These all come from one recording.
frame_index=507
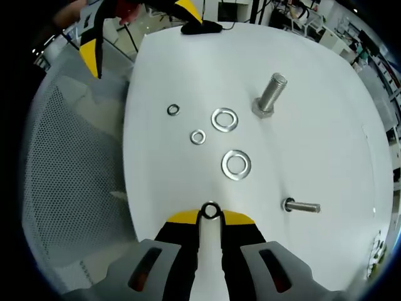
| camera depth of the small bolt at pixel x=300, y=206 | 11 cm. |
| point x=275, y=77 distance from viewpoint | 11 cm. |
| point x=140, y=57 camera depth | 23 cm. |
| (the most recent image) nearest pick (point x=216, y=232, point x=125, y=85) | Point x=216, y=232. |
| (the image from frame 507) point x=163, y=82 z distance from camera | 20 cm. |
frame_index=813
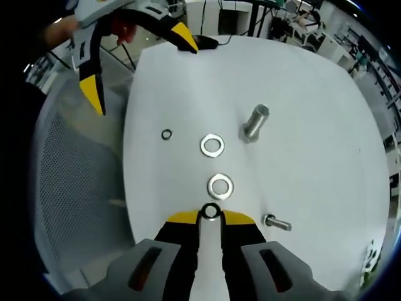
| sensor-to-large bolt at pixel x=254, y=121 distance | 15 cm. |
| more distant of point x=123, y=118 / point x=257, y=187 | Point x=123, y=118. |
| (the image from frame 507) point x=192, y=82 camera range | 19 cm. |
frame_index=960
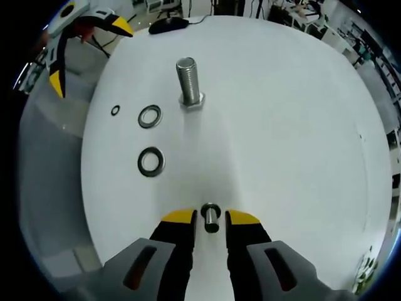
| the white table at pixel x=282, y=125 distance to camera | 15 cm. |
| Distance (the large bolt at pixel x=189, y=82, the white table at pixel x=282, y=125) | 13 cm. |
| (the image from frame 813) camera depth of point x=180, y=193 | 18 cm. |
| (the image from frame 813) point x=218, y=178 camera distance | 18 cm. |
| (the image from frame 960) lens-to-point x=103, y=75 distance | 20 cm. |
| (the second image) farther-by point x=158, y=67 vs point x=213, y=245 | 11 cm. |
